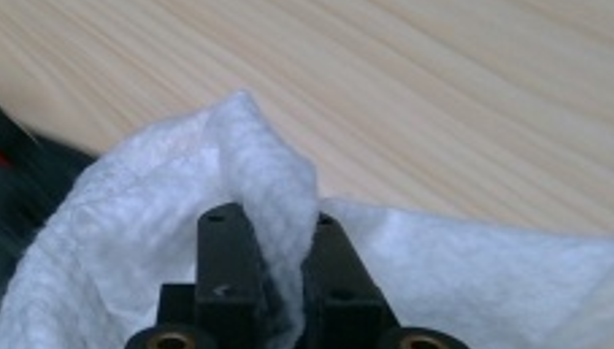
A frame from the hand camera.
### How far does the white wipe at 131,239 sit from the spot at 274,196 in cm? Use a full sentence.
A straight line from the spot at 274,196 to the white wipe at 131,239 would be 2.4 centimetres long.

### How far back from the lens is the white wipe at 131,239 in cm? Use a full sentence.
In this image, the depth of the white wipe at 131,239 is roughly 9.0 centimetres.

### Give me the range from the camera to the spot at 569,185. (Unit: cm) Tell me briefly.
The camera depth at the spot at 569,185 is 17.9 centimetres.

